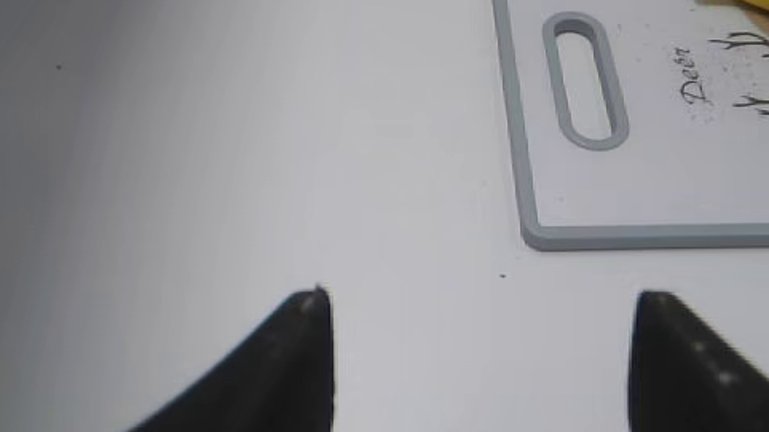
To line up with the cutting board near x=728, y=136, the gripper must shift right.
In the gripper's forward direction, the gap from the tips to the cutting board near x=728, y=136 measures 314 millimeters.
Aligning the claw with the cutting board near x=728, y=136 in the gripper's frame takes 142 millimeters to the right and 79 millimeters down.
